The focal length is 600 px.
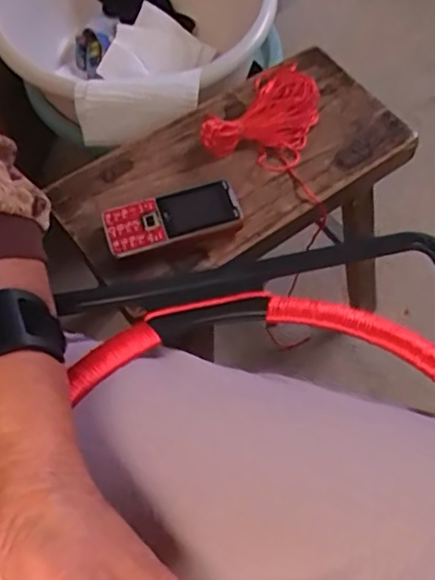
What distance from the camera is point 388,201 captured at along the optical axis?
1.671m

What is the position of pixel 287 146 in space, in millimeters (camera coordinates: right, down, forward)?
(77, -155, 660)

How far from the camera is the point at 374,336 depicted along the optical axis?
357mm

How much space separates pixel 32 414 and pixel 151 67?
765mm

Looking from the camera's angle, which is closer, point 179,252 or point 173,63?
point 179,252

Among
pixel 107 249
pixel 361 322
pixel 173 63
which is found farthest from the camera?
pixel 173 63

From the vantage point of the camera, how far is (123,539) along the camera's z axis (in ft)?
0.832

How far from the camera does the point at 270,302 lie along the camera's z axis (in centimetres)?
37.7

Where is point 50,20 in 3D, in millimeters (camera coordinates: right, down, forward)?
(-246, -399, 947)

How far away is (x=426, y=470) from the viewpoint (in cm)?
28.9

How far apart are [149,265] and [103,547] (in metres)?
0.363

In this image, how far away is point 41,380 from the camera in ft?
0.943

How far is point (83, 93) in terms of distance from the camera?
2.470 feet

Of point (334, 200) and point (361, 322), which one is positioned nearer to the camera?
point (361, 322)

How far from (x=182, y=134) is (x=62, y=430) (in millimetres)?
467

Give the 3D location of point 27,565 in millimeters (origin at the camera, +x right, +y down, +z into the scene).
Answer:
(-73, 106, 231)

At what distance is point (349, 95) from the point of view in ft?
2.408

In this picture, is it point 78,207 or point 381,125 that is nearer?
point 78,207

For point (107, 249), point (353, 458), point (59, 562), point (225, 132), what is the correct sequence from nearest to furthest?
point (59, 562) → point (353, 458) → point (107, 249) → point (225, 132)

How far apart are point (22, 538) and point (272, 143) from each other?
51.7cm

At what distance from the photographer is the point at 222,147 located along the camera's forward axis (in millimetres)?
648

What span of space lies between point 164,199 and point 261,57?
21.55 inches

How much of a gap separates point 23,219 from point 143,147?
34.2 cm
